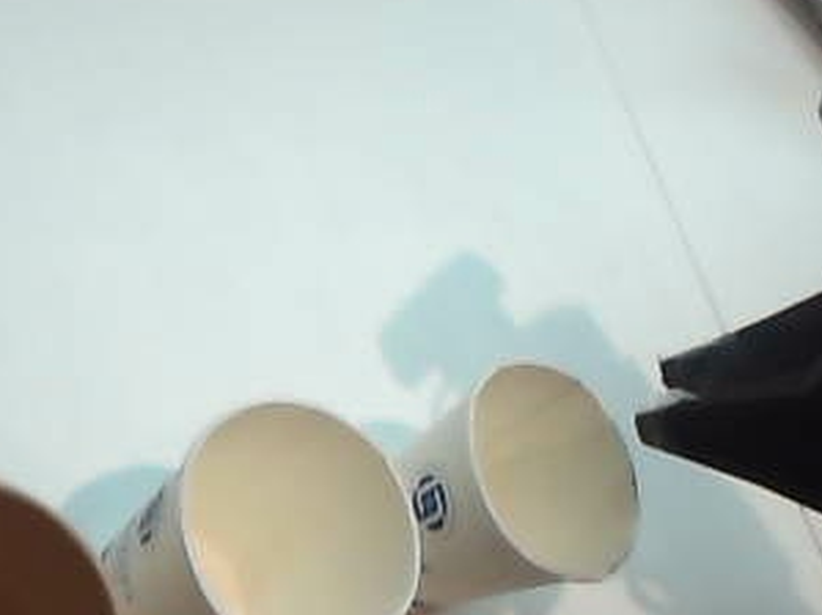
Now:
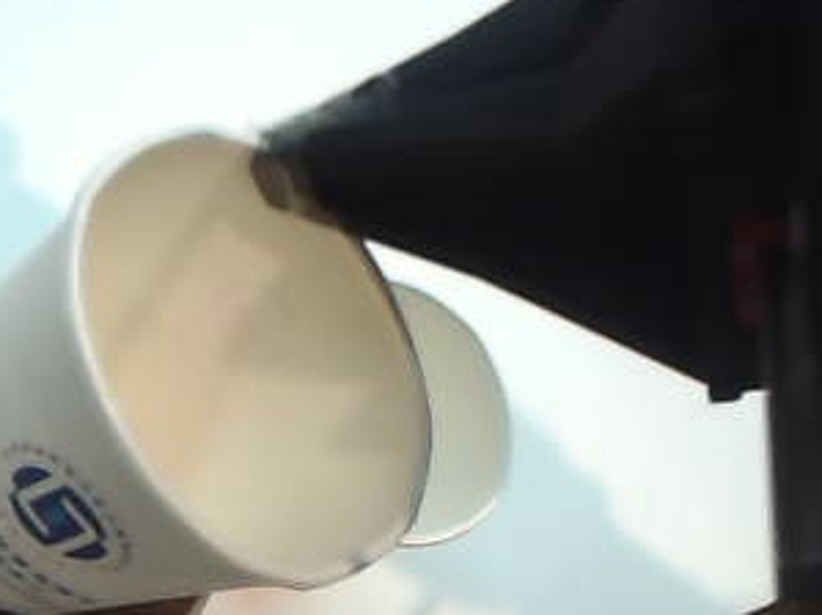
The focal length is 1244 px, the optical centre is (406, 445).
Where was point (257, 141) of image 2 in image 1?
moved
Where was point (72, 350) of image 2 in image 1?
moved
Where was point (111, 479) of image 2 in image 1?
moved
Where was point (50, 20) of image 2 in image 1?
out of view
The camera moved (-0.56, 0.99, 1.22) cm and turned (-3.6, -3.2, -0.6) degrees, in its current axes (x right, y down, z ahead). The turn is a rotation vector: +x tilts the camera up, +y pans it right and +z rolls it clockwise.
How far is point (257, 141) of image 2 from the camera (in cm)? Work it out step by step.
In image 1: it moved, so can't triangulate
Estimated depth ≈ 20.4 cm
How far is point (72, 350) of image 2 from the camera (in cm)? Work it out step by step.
In image 1: it moved, so can't triangulate
Estimated depth ≈ 16.9 cm
